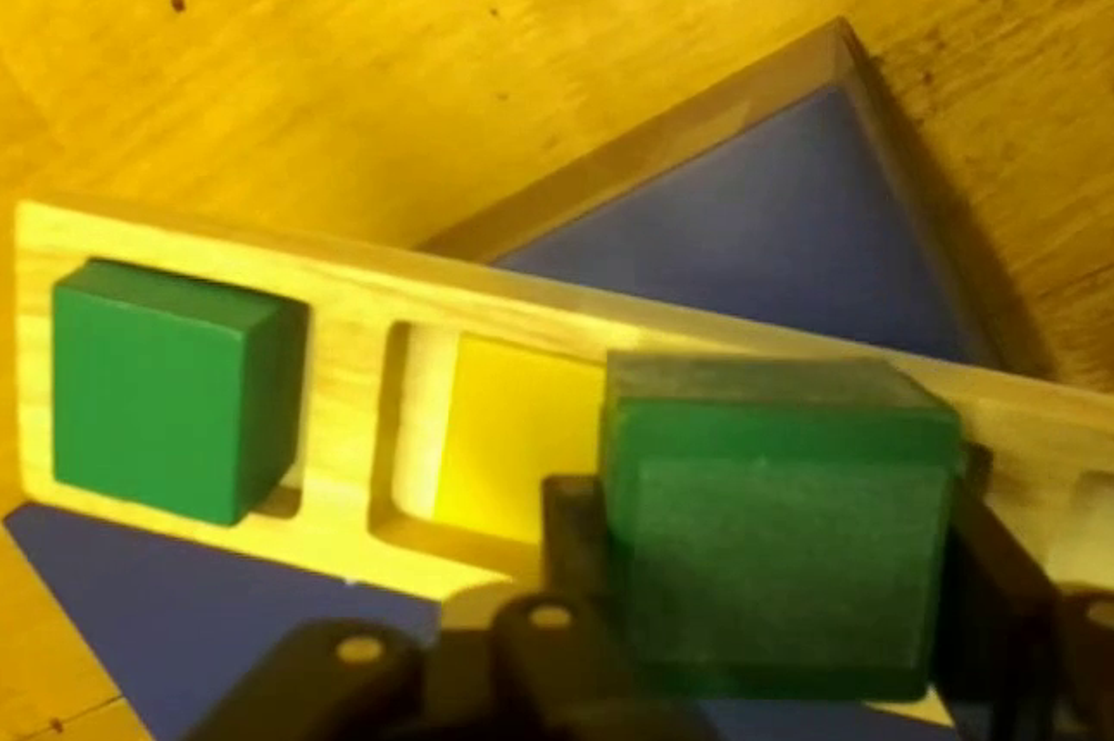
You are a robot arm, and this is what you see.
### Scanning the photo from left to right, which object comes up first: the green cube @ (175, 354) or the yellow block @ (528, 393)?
the green cube

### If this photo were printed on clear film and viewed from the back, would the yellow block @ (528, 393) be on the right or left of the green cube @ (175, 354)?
left

